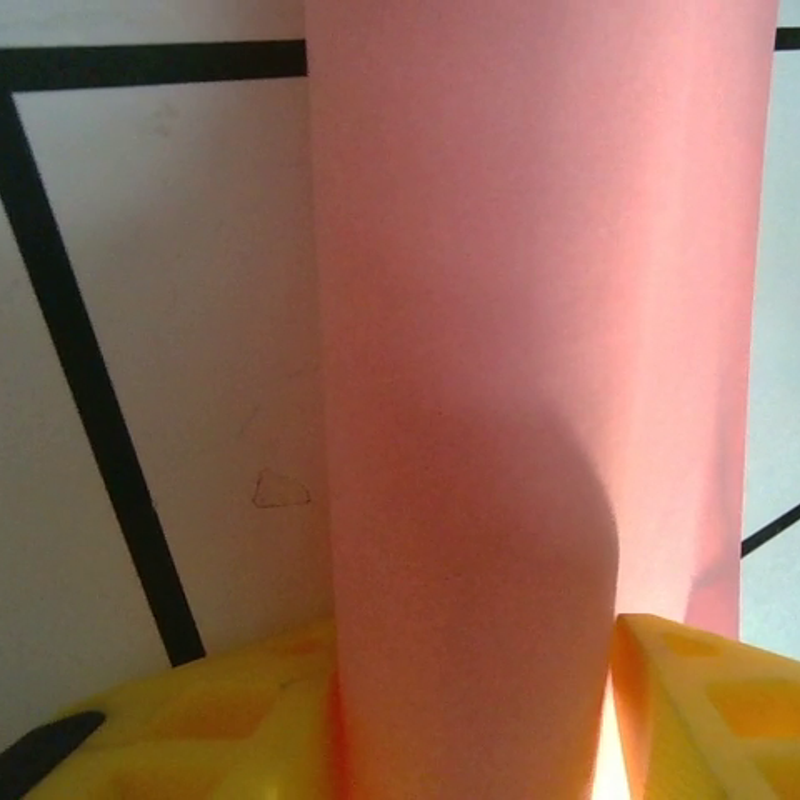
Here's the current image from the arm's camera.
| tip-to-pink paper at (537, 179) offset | right: 0 cm, up: 6 cm, forward: 1 cm |
